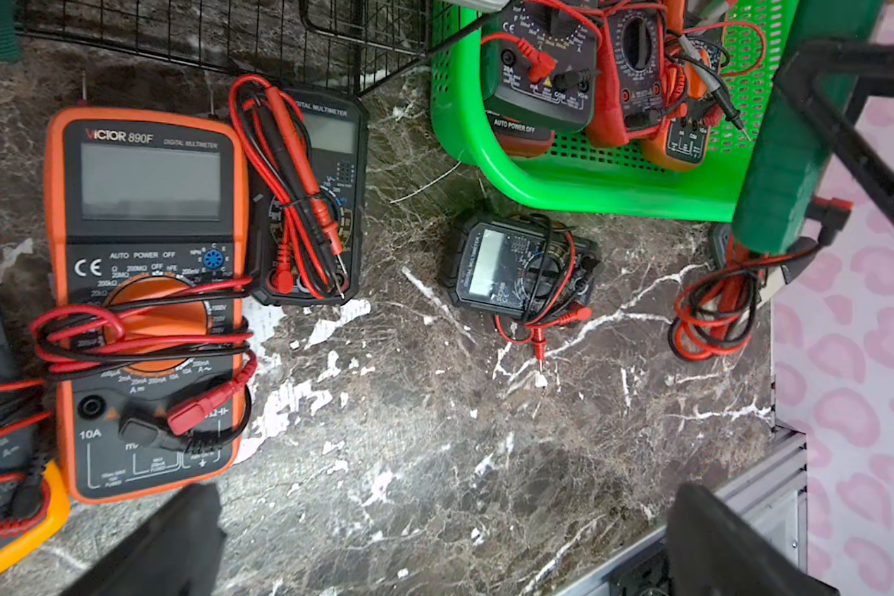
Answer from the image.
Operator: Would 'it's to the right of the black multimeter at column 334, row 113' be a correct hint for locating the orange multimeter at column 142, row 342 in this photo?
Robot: no
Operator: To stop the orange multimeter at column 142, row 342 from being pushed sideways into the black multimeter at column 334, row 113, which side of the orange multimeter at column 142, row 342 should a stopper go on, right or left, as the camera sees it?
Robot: right
